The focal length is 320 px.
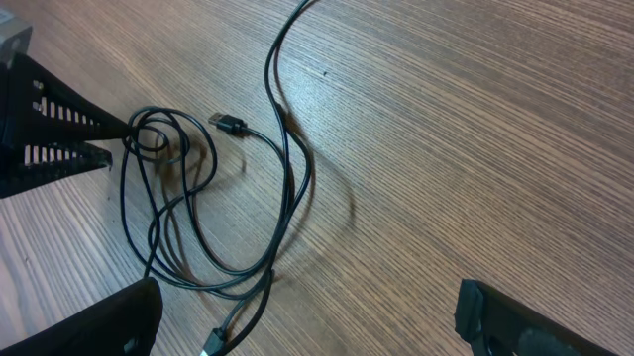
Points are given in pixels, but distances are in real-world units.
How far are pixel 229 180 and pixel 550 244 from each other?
0.220 m

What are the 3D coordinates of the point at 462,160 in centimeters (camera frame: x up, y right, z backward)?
(1.0, 9.4, -20.3)

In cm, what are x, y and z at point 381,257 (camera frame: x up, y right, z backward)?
(-5.2, 4.4, -20.8)

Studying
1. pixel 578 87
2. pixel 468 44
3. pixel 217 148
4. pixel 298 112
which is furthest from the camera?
pixel 217 148

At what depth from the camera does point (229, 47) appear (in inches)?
11.32

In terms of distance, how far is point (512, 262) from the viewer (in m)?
0.183

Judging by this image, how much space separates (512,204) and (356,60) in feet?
0.475

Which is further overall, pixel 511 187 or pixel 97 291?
pixel 97 291

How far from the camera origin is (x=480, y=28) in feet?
0.703

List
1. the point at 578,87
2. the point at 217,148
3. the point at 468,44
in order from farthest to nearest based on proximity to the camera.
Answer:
the point at 217,148 > the point at 468,44 > the point at 578,87

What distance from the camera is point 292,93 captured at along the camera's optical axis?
0.839ft

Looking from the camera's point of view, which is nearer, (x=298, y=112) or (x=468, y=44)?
(x=468, y=44)

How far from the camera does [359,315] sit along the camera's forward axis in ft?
0.677

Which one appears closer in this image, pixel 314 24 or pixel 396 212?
pixel 396 212

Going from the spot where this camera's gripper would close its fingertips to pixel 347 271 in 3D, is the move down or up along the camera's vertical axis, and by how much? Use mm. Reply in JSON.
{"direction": "down", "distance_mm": 28}

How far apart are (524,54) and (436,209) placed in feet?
0.370

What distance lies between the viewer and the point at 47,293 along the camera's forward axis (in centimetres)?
31.1

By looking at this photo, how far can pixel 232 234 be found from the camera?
250 mm

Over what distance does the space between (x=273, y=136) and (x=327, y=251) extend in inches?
3.86

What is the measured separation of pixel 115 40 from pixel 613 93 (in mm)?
433

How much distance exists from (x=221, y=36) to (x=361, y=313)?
0.262 m

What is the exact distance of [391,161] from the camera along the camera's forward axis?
218mm

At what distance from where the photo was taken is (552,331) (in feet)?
0.208

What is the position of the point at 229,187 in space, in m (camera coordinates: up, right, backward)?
(-0.008, -0.068, -0.259)

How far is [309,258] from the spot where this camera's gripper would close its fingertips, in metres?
0.132

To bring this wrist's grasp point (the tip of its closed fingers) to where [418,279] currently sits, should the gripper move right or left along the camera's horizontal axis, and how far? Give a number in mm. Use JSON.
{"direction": "right", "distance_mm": 65}

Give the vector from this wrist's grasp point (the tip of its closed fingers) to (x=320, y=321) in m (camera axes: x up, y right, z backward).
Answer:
(-0.062, 0.005, -0.119)
